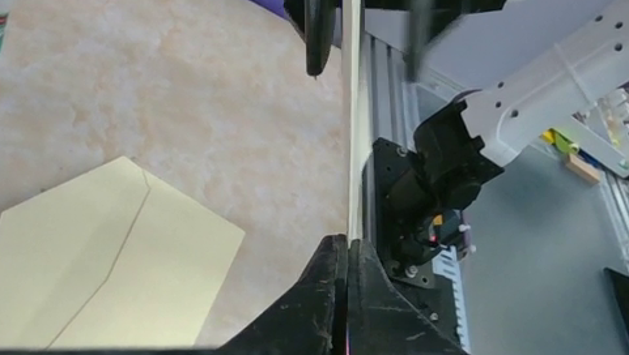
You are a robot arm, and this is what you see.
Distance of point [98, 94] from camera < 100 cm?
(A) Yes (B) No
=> (A) Yes
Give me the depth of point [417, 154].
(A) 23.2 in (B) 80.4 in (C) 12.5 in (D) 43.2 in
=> (A) 23.2 in
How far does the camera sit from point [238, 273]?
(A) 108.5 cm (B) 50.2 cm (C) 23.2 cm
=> (B) 50.2 cm
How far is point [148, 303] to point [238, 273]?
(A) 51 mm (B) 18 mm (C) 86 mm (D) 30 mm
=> (C) 86 mm
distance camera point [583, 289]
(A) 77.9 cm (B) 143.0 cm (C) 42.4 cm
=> (A) 77.9 cm
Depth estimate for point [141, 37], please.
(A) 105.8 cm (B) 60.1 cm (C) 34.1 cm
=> (B) 60.1 cm
